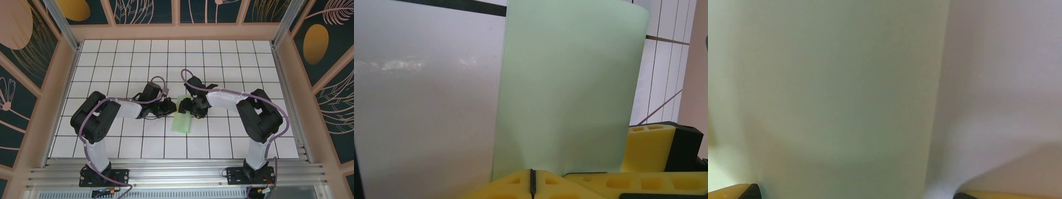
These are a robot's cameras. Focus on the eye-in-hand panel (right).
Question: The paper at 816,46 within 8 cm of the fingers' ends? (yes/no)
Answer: yes

